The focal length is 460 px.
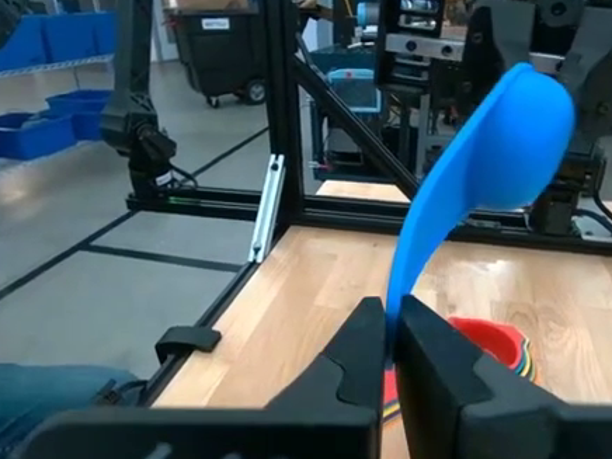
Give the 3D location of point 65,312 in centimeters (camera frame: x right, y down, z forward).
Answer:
(-94.7, 32.8, 185.8)

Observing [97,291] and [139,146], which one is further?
[97,291]

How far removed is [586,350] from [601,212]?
0.233 metres

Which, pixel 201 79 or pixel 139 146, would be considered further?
pixel 201 79

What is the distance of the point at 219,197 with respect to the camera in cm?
74.6

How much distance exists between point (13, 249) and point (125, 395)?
238.0 cm

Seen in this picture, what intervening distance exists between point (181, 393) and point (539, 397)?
15.10 inches

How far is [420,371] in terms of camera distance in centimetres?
7.4

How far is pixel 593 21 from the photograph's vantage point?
0.667 ft

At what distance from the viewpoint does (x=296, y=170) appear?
625mm

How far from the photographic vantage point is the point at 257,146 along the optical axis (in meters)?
3.489

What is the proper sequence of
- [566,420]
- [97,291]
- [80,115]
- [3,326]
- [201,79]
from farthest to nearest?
[201,79] → [80,115] → [97,291] → [3,326] → [566,420]

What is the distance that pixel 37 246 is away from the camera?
7.853 feet

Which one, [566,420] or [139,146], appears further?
[139,146]

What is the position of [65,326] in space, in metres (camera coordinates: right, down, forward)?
(-0.905, 0.366, 1.773)

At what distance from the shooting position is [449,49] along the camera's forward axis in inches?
9.38

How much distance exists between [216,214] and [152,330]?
114.9 centimetres

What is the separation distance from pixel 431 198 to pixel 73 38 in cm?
347.6

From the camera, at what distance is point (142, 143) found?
0.684 m

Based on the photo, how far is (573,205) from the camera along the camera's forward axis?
0.540 m

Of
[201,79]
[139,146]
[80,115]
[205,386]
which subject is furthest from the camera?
[201,79]

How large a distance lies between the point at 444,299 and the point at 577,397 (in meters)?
0.164

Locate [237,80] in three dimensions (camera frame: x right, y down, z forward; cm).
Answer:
(-58.2, -129.0, 402.3)
